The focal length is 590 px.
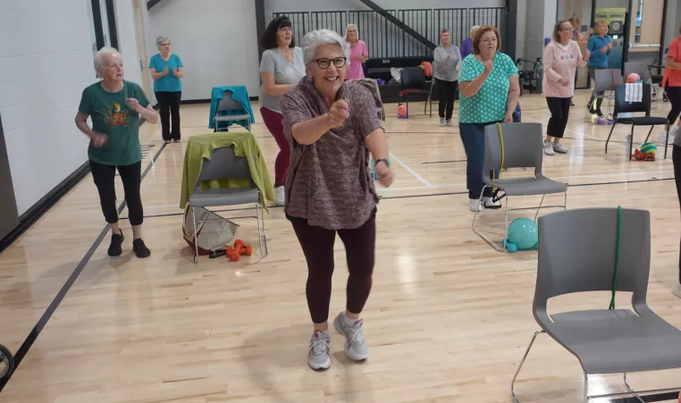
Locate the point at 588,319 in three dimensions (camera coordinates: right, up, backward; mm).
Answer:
(938, -446, -2248)

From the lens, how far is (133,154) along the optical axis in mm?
3994

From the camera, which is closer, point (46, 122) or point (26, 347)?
point (26, 347)

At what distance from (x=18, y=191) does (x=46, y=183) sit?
29.1 inches

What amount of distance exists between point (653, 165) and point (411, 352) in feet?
16.0

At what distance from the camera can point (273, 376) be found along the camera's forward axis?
2.68m

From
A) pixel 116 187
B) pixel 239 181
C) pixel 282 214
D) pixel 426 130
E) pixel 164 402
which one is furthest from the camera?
pixel 426 130

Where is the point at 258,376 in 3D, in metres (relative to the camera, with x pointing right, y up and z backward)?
(-0.37, -0.79, -2.68)

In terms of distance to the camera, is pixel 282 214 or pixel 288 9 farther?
pixel 288 9

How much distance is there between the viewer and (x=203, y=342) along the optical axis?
118 inches

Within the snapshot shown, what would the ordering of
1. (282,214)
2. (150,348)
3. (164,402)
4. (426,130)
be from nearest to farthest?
(164,402) < (150,348) < (282,214) < (426,130)

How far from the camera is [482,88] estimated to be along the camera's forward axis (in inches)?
180

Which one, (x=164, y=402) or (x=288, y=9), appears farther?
(x=288, y=9)

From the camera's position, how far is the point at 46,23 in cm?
605

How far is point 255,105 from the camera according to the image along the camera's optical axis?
1348 cm

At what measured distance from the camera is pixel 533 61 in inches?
567

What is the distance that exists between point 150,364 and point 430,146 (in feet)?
19.1

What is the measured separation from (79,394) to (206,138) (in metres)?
2.13

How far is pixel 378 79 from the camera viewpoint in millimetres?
13750

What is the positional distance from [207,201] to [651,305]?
2.76 metres

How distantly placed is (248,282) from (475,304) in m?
1.40

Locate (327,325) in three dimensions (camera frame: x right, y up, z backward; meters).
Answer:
(-0.06, -0.59, -2.81)

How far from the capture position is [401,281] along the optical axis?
3.67 metres
